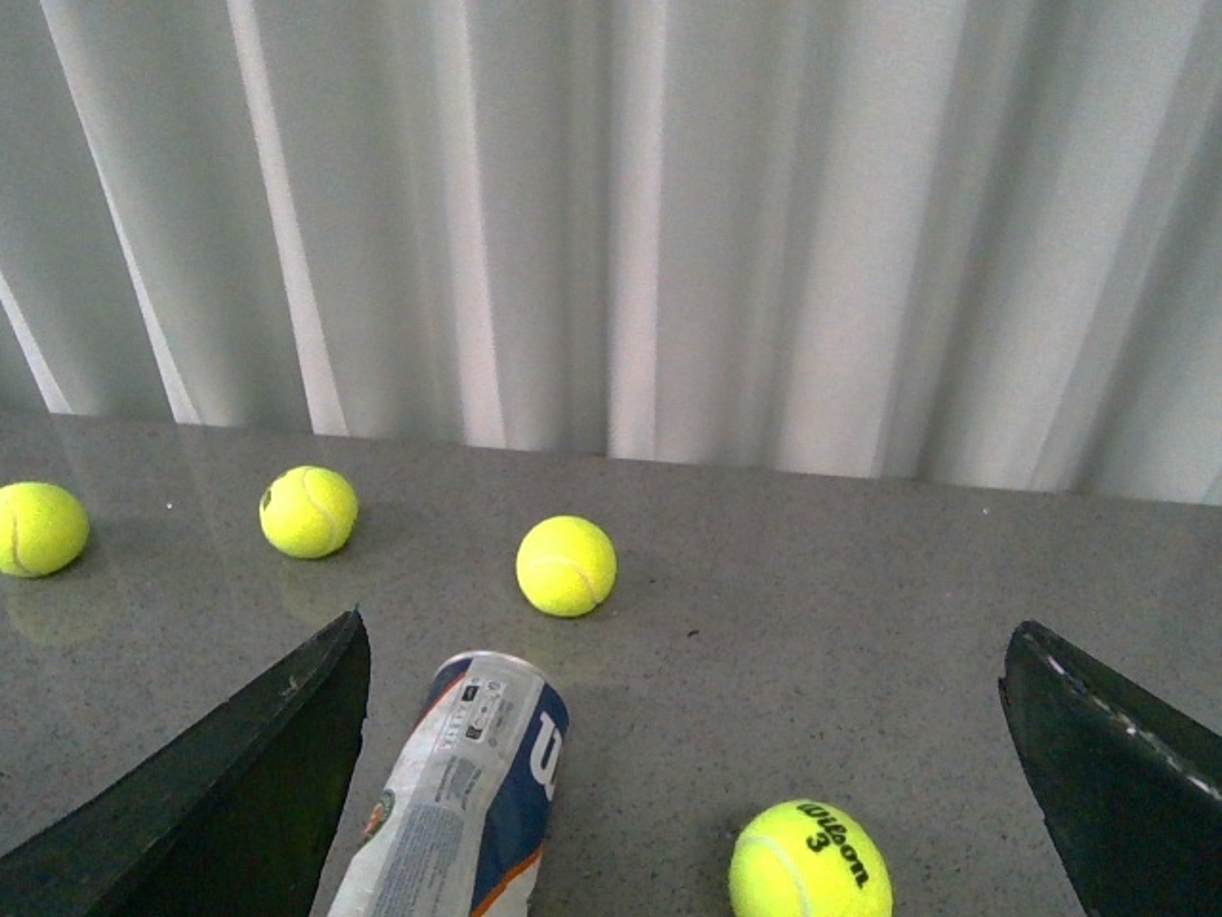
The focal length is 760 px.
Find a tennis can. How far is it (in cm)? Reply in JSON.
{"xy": [451, 849], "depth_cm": 30.1}
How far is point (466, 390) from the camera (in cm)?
71.0
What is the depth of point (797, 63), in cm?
54.6
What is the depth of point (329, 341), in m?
0.677
